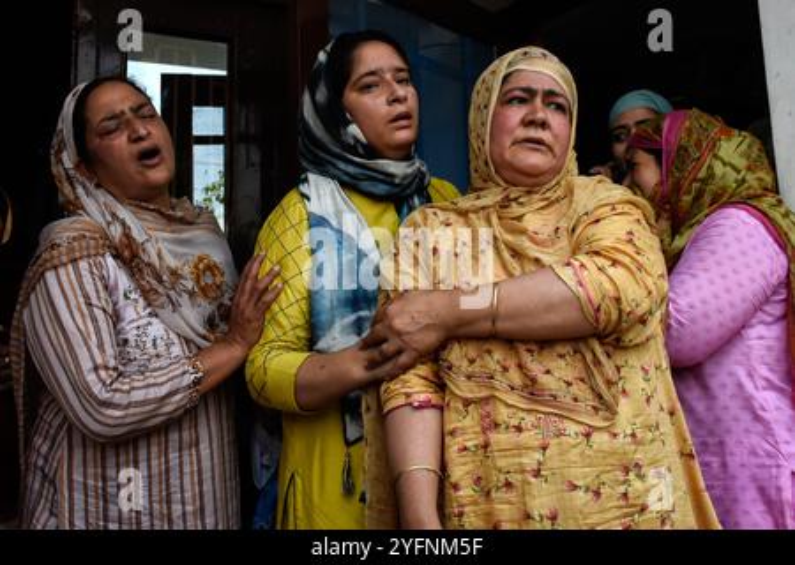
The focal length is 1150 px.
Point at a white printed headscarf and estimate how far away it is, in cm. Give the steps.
Location: (156, 242)
Endpoints: (53, 140), (223, 331)
Size in pixels = √((223 − 53)² + (331 − 140)²) = 256 px
Physical size ≈ 50.4 cm
Depth = focal length × physical size / size in pixels = 1150 × 50.4 / 256 = 226.4 cm
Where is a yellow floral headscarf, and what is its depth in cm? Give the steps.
Location: (539, 232)
Endpoints: (500, 59), (585, 422)
Size in pixels = √((585 − 500)² + (422 − 59)²) = 373 px
Physical size ≈ 63.3 cm
Depth = focal length × physical size / size in pixels = 1150 × 63.3 / 373 = 195.2 cm
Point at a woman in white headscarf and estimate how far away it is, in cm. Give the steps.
Location: (129, 336)
Endpoints: (122, 78), (136, 527)
Size in pixels = √((136 − 122)² + (527 − 78)²) = 449 px
Physical size ≈ 84.1 cm
Depth = focal length × physical size / size in pixels = 1150 × 84.1 / 449 = 215.4 cm
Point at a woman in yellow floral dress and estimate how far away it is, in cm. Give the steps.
Location: (536, 338)
Endpoints: (507, 55), (553, 525)
Size in pixels = √((553 − 507)² + (525 − 55)²) = 472 px
Physical size ≈ 75.1 cm
Depth = focal length × physical size / size in pixels = 1150 × 75.1 / 472 = 183.0 cm
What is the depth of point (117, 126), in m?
2.297
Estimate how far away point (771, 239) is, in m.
2.060
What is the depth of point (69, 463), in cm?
212.0
